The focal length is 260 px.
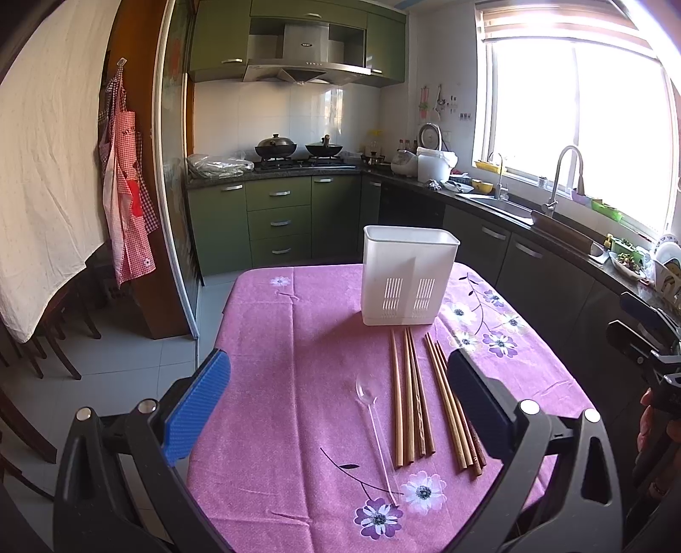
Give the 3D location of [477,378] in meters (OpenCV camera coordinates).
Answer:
(0.053, 0.038, 0.084)

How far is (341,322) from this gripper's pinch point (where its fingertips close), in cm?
32.0

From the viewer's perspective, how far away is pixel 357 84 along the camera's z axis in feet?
6.51

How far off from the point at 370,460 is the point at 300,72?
7.341 feet

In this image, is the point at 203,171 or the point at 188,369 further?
the point at 203,171

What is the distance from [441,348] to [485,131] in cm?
179.2

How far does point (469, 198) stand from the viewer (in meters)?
1.15

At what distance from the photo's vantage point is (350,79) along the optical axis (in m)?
1.73

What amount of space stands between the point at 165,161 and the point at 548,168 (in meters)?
2.16

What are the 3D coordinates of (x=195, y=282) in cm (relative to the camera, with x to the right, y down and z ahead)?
(-97.5, 2.1, 161.0)

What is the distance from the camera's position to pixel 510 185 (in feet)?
4.25

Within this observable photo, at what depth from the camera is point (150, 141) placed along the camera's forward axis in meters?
0.81

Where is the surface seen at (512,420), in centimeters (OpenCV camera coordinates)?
(5.5, 4.4, 6.0)

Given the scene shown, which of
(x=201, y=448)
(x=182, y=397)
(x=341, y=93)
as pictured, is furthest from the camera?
(x=341, y=93)

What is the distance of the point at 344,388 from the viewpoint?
0.33 metres

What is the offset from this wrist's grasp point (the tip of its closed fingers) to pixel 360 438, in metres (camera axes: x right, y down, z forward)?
(0.027, 0.150, 0.132)

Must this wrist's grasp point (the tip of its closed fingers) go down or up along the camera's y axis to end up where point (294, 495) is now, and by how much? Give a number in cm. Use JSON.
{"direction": "down", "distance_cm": 18.5}

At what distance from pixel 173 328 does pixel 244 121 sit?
5.548ft

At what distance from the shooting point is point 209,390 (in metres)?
0.09

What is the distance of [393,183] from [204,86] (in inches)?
68.81

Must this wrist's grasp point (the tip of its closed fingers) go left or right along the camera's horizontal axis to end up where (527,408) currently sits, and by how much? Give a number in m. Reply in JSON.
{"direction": "right", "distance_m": 0.062}

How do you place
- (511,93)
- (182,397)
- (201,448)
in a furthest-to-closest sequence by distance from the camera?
(511,93), (201,448), (182,397)

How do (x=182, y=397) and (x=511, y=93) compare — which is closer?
(x=182, y=397)

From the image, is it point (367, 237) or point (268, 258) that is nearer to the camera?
point (367, 237)

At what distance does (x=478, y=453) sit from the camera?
0.742 ft

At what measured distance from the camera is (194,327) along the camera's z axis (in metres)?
1.31

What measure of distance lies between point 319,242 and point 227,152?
43.53 inches
